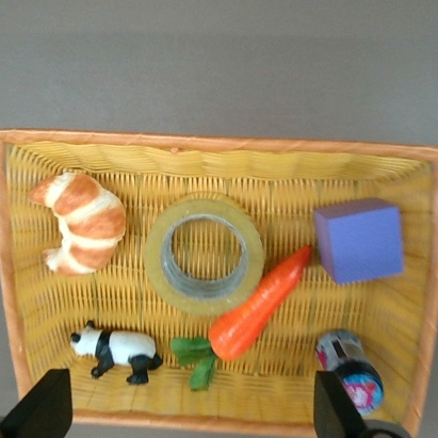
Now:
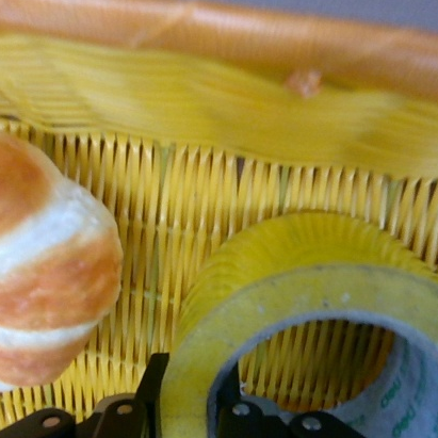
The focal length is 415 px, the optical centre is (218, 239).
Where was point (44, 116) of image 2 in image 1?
[92, 166]
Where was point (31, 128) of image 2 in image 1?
[87, 171]
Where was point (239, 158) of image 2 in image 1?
[167, 176]
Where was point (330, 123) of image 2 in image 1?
[190, 160]
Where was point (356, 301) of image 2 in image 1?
[200, 214]
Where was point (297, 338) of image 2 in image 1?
[201, 249]
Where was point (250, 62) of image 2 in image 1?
[158, 146]
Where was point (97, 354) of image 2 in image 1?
[116, 266]
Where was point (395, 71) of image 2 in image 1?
[196, 146]
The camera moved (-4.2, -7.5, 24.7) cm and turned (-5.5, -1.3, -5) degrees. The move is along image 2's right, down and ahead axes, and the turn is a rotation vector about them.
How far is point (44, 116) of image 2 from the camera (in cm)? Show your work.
Match in image 1: (92, 166)
Lens distortion: small
Without the rotation = (92, 166) rotated by (5.5, 1.3, 5) degrees = (108, 114)
Disparity in x = 108 - 44 = 64 px
Pixels from centre = 108 - 218 = -110 px
Depth = (focal length * move right - pixels from centre * move ahead) / disparity = (415 * (-4.2) - (-110) * 24.7) / 64 = (-1743 - (-2717)) / 64 = 974 / 64 = 15.2 cm
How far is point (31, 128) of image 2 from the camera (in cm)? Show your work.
Match in image 1: (87, 171)
Lens distortion: small
Without the rotation = (87, 171) rotated by (5.5, 1.3, 5) degrees = (103, 119)
Disparity in x = 103 - 31 = 72 px
Pixels from centre = 103 - 218 = -115 px
Depth = (focal length * move right - pixels from centre * move ahead) / disparity = (415 * (-4.2) - (-115) * 24.7) / 72 = (-1743 - (-2840.5)) / 72 = 1097.5 / 72 = 15.2 cm
